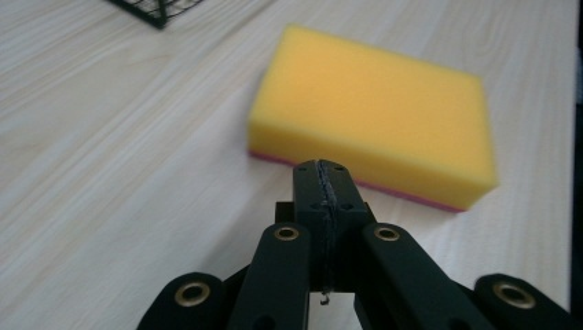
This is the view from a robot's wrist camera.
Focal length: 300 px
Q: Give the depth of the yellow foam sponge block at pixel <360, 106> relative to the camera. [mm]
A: 136
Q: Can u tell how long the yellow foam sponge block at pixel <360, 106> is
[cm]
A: 10.7
